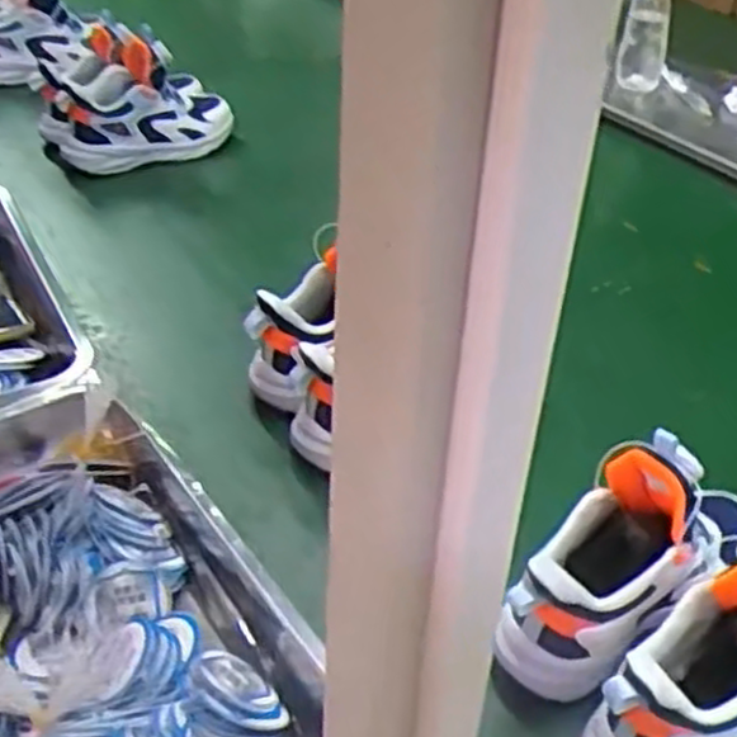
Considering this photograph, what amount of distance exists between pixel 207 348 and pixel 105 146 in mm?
292

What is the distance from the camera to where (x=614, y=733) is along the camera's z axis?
51.8cm

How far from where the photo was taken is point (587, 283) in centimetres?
94.5

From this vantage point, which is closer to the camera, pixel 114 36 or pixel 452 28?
pixel 452 28

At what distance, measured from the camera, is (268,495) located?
2.347 feet

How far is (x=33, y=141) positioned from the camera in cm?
109.0

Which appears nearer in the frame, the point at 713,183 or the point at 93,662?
the point at 93,662

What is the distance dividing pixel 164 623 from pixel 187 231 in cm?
55.6

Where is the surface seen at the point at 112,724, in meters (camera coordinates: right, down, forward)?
(-0.128, 0.177, 0.488)

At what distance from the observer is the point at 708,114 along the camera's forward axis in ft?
4.12

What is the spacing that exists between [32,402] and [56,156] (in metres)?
0.51

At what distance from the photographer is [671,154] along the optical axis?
4.061 ft

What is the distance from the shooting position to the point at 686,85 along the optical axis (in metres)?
1.29

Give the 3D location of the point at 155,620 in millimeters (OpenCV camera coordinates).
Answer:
(-122, 145, 559)

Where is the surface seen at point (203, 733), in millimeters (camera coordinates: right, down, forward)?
(-83, 184, 492)

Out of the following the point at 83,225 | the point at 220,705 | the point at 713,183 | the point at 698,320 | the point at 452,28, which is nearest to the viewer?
the point at 452,28

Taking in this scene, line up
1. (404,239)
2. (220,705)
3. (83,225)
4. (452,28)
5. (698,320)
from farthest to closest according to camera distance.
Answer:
(83,225)
(698,320)
(220,705)
(404,239)
(452,28)

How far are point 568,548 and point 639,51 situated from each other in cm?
90.6

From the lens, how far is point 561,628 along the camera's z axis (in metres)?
0.56

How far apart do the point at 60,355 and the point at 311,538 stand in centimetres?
24.4

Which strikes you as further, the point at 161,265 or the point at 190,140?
the point at 190,140

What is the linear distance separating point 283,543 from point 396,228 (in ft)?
1.44

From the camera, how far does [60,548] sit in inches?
22.45
